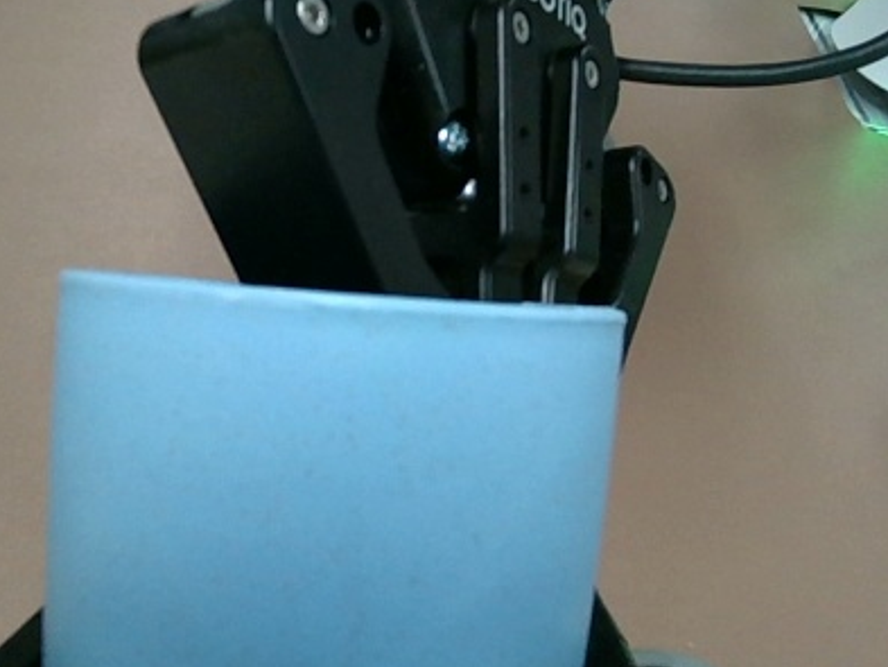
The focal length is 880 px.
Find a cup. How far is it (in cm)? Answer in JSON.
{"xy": [328, 536], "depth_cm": 9.5}
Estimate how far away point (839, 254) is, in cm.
66.3
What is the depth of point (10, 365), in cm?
46.1
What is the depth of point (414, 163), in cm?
16.1
